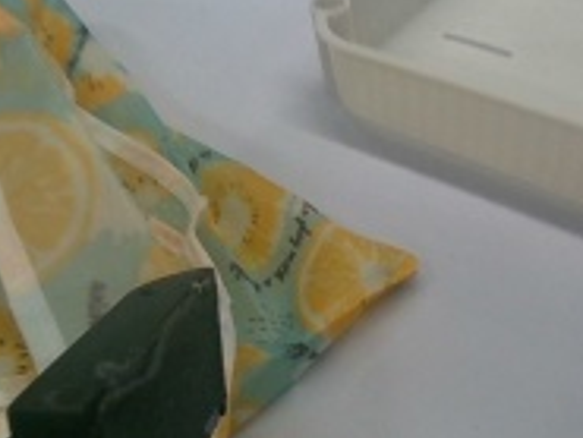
Which one's further back, the spot at pixel (505, 55) or the spot at pixel (118, 20)?
the spot at pixel (118, 20)
Which is the far one, the spot at pixel (395, 404) or the spot at pixel (540, 155)?
The spot at pixel (540, 155), it's more distant.
Determine whether the spot at pixel (253, 247) or the spot at pixel (335, 307) is closer to the camera.
The spot at pixel (335, 307) is closest.
What depth would a depth sensor at the camera report for the spot at pixel (231, 102)? (in cm)
31.3 cm or so.
Estimate, in the real 3D scene, the distance from the spot at pixel (118, 20) to the spot at pixel (231, 102). (in cm)
My estimate is 9.9 cm.
Work out how far the spot at pixel (540, 155) is from the spot at pixel (253, 247). (in cm)
Somewhere around 10.4 cm.
